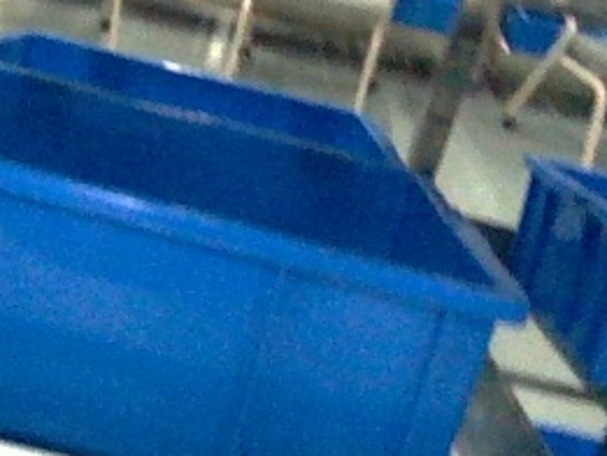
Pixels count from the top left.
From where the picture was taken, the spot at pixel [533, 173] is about 120.9 cm away.
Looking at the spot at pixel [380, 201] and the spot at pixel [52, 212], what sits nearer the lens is the spot at pixel [52, 212].
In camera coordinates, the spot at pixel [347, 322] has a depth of 56.9 cm.
